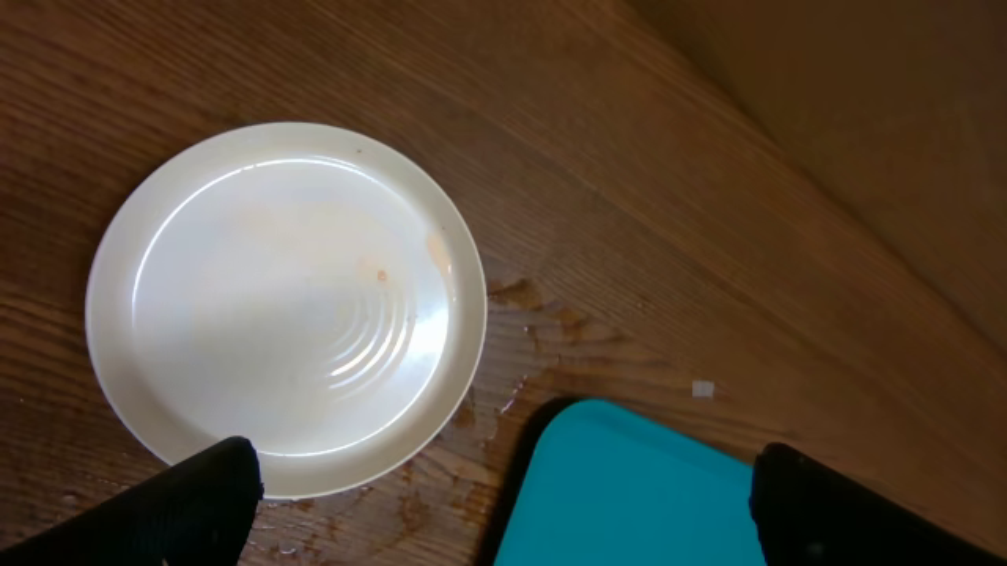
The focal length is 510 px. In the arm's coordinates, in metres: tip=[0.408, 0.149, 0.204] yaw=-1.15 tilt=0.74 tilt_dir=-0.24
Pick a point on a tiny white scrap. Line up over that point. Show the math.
Tiny white scrap: pixel (704, 387)
Spot straight below the gripper: (319, 380)
Error right in the image ~ 0.306 m
Error up in the image ~ -0.018 m
Image right, in the arm's axes = (cos(yaw), sin(yaw)) = (cos(-1.15), sin(-1.15)) = (0.408, -0.913)
Image up, in the arm's axes = (-sin(yaw), cos(yaw)) = (0.913, 0.408)
Move = error right * image right + error up * image up = 0.306 * (0.408, -0.913) + (-0.018) * (0.913, 0.408) = (0.108, -0.287) m
New position = tip + move = (0.408, 0.149) + (0.108, -0.287) = (0.516, -0.138) m
Distance to move = sqrt(0.108**2 + (-0.287)**2) = 0.307 m
Lined up before moving (within 0.02 m)? 0.307 >= 0.02, so no
